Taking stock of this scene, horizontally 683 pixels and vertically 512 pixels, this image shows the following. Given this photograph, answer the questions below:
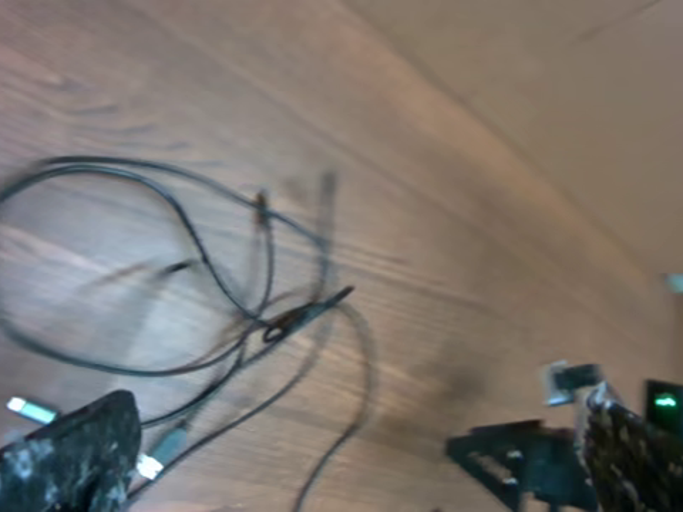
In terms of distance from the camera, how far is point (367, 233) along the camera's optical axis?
1.707 feet

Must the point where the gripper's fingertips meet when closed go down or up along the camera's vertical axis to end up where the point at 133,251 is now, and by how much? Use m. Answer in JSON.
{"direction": "up", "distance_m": 0.038}

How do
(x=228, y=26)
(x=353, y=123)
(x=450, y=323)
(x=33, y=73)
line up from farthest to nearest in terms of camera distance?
(x=450, y=323), (x=353, y=123), (x=228, y=26), (x=33, y=73)

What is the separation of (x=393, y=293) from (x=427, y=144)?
201mm

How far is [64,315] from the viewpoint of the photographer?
1.169ft

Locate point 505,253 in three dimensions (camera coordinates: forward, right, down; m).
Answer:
(0.655, 0.238, -0.003)

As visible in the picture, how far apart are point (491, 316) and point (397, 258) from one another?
181 millimetres

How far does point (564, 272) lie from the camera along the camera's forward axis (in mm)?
734

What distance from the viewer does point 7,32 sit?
35.6 centimetres

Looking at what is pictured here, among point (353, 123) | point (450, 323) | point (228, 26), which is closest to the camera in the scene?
point (228, 26)

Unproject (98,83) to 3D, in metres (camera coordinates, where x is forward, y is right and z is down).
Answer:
(0.385, -0.196, -0.140)

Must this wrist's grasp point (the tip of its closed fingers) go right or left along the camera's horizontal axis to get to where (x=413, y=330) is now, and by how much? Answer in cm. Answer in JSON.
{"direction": "right", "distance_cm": 8.1}

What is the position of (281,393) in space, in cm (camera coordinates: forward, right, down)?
(44.5, -5.7, 13.1)

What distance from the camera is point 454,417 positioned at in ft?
1.86

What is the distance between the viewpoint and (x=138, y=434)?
0.10 metres

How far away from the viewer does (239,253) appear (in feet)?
1.43

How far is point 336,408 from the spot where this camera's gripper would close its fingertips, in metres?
0.40

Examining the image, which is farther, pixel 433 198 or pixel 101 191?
pixel 433 198

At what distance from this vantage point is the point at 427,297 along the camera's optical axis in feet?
1.84

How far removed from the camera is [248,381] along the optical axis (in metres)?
0.43

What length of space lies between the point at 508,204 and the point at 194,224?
0.46 meters

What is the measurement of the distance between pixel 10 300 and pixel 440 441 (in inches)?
17.85

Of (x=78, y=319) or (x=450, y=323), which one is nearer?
(x=78, y=319)

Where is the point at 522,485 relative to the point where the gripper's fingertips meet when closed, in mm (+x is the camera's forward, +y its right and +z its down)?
(262, 140, 149)

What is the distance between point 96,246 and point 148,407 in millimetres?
135

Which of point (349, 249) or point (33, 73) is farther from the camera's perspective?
point (349, 249)

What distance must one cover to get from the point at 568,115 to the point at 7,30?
60.8cm
